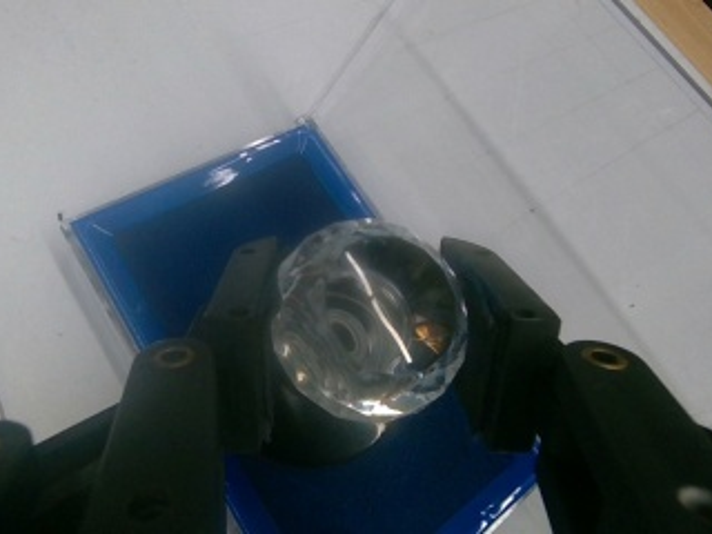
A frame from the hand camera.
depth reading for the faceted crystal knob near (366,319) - 0.089m
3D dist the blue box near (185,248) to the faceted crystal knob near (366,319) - 0.073m
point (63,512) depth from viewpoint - 0.057m
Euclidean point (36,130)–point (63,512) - 0.140m
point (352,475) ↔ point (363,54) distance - 0.166m
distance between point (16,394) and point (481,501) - 0.131m
